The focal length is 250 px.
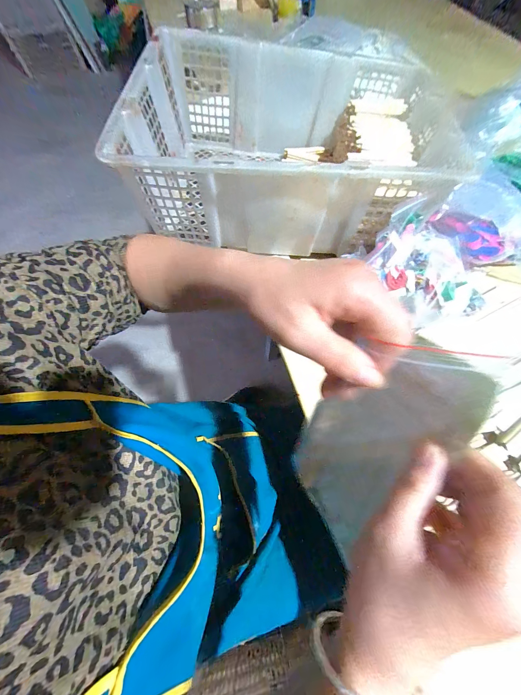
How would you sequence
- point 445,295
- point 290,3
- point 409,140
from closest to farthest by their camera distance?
1. point 445,295
2. point 409,140
3. point 290,3

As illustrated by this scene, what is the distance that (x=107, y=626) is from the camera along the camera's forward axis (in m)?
0.173

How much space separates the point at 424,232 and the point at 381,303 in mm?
371

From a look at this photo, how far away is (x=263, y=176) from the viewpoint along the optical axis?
32.4 centimetres

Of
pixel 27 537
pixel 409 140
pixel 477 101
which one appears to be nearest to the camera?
pixel 27 537

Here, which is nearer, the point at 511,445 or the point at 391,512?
the point at 391,512

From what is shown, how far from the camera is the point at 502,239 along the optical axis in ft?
1.289

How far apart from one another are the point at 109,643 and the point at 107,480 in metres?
0.101

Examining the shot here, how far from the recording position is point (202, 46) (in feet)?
1.501

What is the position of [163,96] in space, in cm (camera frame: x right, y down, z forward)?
(-17.5, -45.0, 45.9)

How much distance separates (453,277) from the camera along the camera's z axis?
15.93 inches

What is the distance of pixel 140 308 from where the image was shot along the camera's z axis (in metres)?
0.317

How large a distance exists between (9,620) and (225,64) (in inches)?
29.61

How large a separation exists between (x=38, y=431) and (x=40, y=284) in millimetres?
121

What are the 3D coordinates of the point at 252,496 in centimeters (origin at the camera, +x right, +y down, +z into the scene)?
(-1.3, 23.4, 39.8)

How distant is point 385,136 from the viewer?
17.18 inches

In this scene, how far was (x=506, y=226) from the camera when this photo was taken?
1.281 ft

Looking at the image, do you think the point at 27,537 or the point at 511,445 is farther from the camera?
the point at 511,445

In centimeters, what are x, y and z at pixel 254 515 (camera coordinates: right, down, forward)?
(-0.9, 25.2, 37.9)

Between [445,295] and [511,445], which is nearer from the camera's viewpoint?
[511,445]

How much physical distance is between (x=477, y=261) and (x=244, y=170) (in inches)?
15.35

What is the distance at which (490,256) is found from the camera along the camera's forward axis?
1.326 feet

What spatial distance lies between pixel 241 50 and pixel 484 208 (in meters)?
0.490
